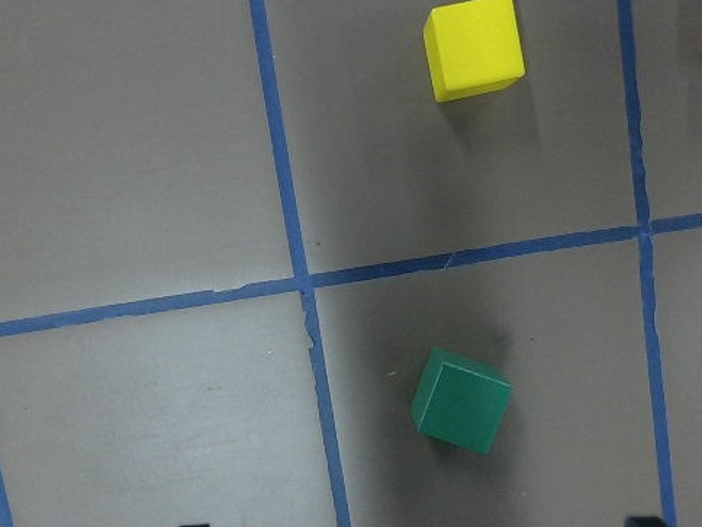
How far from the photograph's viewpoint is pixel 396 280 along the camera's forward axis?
0.474m

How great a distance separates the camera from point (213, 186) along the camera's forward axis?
0.466 metres

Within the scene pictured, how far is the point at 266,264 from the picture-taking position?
1.547 feet

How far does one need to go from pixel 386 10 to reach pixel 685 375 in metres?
0.335

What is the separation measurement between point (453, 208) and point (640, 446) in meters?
0.225

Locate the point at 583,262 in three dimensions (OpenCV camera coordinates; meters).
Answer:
(0.165, -0.001, 0.474)

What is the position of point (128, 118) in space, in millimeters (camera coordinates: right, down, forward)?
(-151, -98, 461)

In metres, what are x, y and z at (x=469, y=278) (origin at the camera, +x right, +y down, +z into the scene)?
(0.084, 0.010, 0.474)

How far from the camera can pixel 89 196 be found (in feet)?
1.528

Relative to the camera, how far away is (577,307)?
477 millimetres

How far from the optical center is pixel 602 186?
0.470 m

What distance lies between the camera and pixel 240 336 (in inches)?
18.72

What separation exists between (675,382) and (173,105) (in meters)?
0.407

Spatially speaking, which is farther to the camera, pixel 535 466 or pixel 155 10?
pixel 535 466

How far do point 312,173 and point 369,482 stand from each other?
8.94 inches

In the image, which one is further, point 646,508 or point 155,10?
point 646,508

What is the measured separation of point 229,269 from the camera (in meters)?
0.471

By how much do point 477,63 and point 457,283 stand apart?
150 mm

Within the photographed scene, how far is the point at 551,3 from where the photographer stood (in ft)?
1.504

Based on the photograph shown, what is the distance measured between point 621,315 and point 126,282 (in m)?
0.352
